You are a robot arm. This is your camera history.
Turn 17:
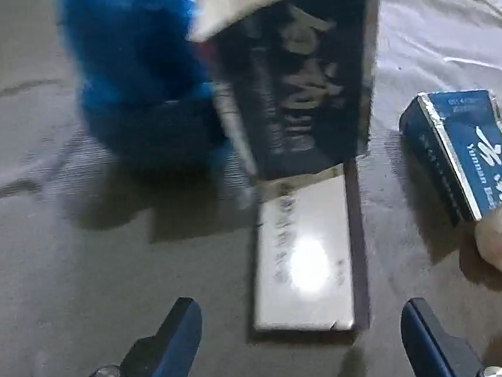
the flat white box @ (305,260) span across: 3.9 centimetres
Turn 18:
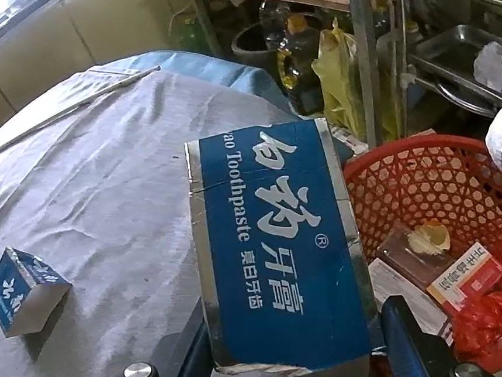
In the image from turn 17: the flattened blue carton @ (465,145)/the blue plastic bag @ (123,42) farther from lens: the flattened blue carton
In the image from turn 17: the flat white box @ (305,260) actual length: 6.3 centimetres
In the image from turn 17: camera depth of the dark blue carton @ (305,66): 10.3 centimetres
